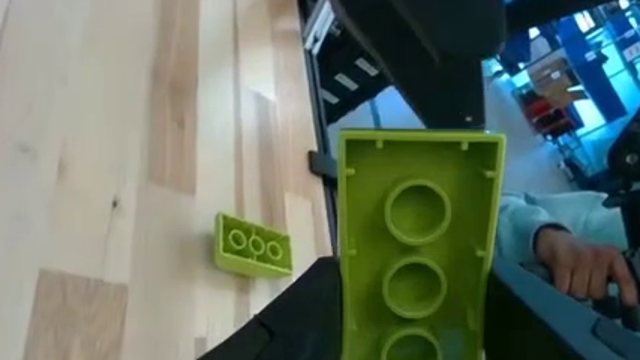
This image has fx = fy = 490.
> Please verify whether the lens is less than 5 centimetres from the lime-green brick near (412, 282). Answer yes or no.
no
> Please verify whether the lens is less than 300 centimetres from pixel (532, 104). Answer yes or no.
no
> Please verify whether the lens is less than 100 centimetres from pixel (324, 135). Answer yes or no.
yes
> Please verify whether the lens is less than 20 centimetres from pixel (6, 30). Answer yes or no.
no
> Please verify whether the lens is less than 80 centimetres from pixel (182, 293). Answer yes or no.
yes
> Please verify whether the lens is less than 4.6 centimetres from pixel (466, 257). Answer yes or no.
no
